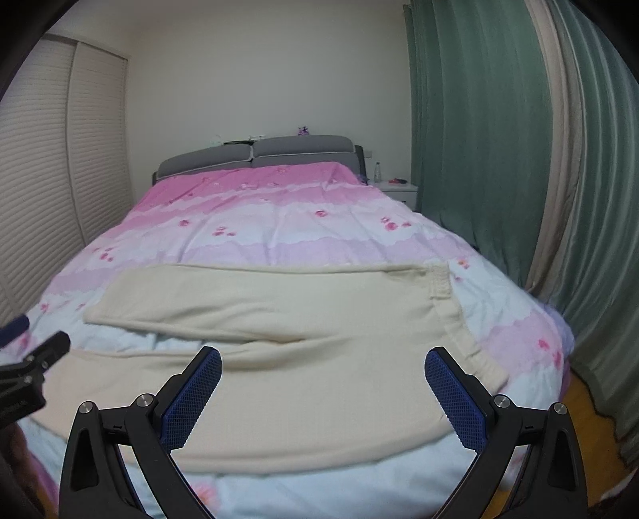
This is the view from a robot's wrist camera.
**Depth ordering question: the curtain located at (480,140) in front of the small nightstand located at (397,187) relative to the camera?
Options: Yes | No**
Yes

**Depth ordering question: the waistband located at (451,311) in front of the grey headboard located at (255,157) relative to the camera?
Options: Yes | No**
Yes

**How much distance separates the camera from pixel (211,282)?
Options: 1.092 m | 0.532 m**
0.532 m

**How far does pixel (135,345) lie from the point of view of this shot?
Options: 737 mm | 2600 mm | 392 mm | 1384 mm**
392 mm

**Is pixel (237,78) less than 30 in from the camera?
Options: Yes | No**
No

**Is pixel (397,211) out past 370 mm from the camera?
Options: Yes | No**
Yes

